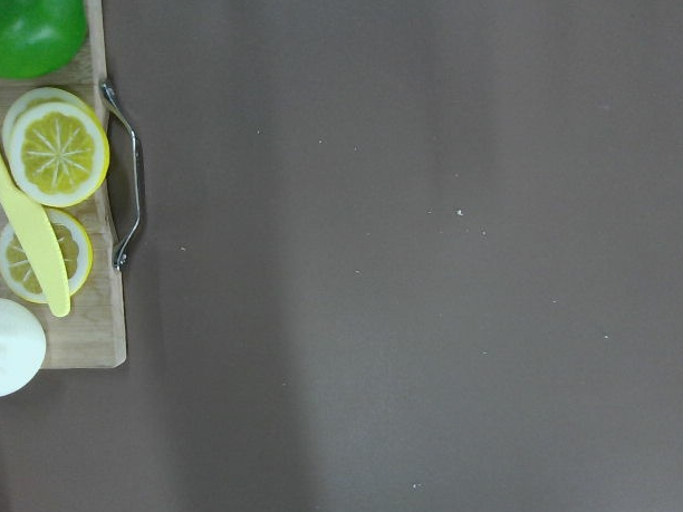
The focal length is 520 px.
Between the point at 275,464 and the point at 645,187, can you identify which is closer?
the point at 645,187

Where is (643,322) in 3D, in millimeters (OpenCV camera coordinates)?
(191, 42, 328)

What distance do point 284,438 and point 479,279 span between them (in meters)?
0.165

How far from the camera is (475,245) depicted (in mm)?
325

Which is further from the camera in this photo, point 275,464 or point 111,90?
point 275,464

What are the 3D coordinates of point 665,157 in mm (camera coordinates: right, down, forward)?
(198, -60, 317)

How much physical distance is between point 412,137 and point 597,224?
12.7 cm

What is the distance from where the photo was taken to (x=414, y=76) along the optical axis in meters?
0.316

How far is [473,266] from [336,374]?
112 mm

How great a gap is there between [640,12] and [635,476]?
0.959 feet

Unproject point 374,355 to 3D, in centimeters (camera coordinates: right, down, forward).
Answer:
(2.1, 6.4, 33.4)

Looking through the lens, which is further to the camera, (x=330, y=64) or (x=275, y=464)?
(x=275, y=464)

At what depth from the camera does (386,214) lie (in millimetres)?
325

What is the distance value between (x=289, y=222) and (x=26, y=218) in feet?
0.510

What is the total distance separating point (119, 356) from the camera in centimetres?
32.6

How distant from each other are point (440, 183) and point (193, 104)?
0.528 ft

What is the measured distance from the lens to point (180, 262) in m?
0.330

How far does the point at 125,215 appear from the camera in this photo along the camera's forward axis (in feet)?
1.070

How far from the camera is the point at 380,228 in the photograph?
325 millimetres

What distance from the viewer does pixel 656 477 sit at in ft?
1.108

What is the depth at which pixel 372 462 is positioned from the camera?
0.341 m
